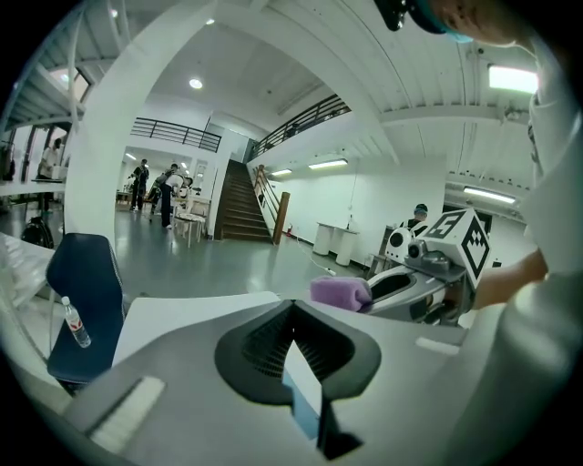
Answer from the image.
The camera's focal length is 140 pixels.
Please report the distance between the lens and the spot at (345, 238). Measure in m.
2.7 m

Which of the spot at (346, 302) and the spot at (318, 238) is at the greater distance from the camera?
the spot at (318, 238)

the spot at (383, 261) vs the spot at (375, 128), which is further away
the spot at (383, 261)

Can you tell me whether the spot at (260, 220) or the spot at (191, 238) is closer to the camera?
the spot at (191, 238)

